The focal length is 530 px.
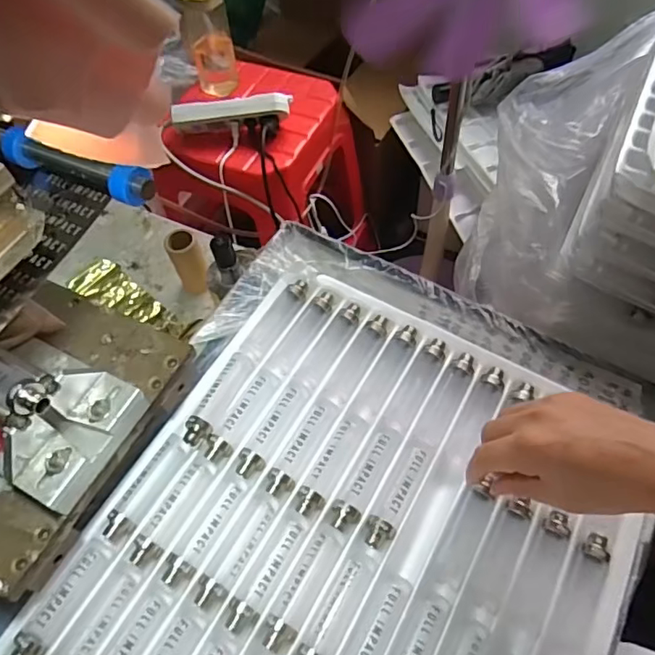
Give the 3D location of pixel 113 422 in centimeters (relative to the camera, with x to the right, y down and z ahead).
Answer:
(-14.5, 6.4, 36.1)

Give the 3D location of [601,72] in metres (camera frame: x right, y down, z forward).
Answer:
(0.315, -0.294, 0.615)

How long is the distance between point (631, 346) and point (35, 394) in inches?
20.87

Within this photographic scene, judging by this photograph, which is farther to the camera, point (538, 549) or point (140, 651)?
point (538, 549)

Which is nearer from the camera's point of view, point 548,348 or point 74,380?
point 74,380

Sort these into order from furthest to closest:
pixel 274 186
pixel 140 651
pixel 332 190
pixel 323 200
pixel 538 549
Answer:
pixel 332 190 → pixel 323 200 → pixel 274 186 → pixel 538 549 → pixel 140 651

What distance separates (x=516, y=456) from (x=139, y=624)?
10.42 inches

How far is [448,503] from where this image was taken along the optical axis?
1.305 ft

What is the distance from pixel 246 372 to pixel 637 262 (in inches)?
14.32

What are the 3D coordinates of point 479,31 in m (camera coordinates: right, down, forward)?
(0.196, -0.383, 0.690)

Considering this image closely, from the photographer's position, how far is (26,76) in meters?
0.086

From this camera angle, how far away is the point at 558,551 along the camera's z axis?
0.377 metres

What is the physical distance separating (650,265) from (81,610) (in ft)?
1.744

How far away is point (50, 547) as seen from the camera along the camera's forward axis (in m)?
0.346

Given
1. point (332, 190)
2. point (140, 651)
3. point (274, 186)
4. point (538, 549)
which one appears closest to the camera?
point (140, 651)

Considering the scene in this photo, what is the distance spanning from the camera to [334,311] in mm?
477

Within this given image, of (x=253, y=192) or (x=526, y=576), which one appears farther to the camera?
(x=253, y=192)

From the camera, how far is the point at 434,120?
1.102 m

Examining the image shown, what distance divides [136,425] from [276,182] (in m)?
0.589

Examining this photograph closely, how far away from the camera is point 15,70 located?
84 mm

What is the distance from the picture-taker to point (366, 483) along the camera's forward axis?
392mm

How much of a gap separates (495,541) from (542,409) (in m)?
0.124

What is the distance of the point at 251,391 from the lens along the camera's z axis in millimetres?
433
